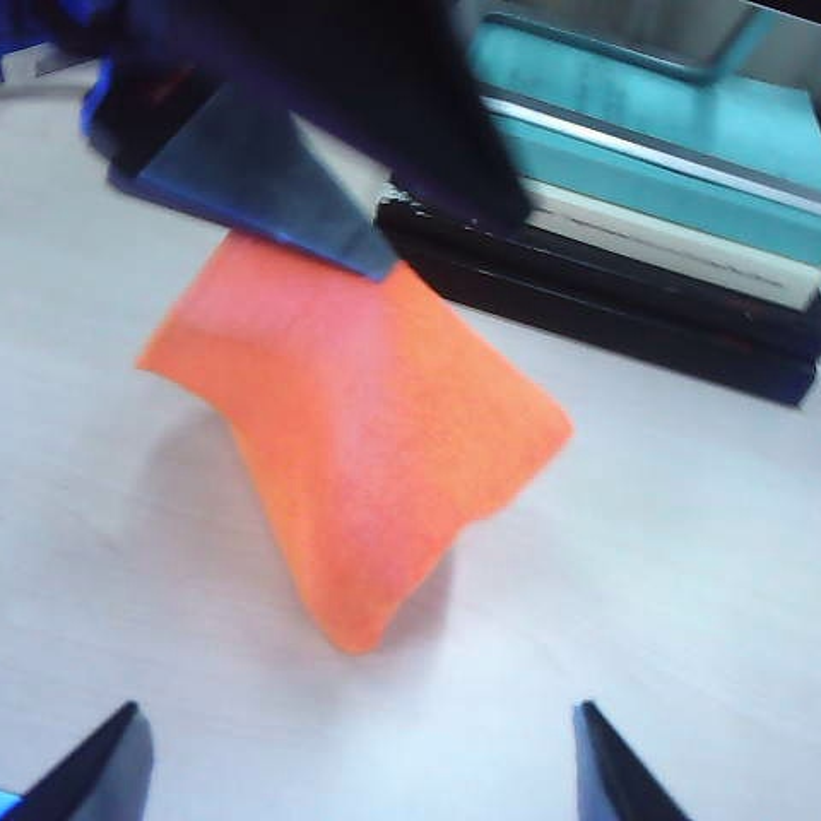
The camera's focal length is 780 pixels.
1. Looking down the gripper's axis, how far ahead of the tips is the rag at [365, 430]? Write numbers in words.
sixteen centimetres
